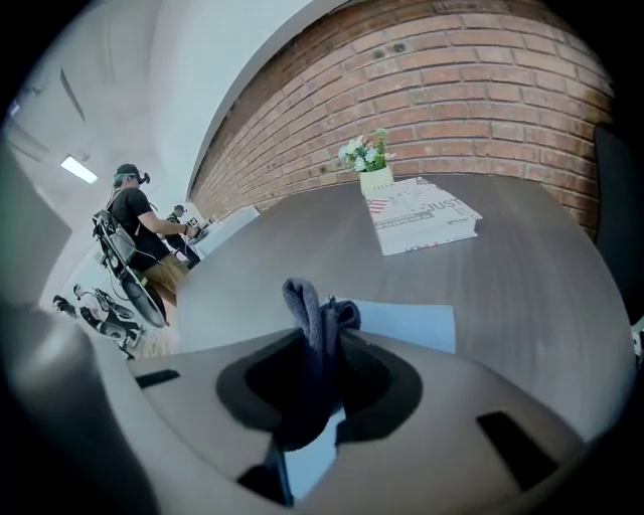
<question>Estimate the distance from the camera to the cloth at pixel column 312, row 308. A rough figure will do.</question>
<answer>Approx. 10 centimeters</answer>
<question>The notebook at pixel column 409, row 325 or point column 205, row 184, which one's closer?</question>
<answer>The notebook at pixel column 409, row 325</answer>
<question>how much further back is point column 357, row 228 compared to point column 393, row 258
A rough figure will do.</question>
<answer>Approx. 10 centimeters</answer>
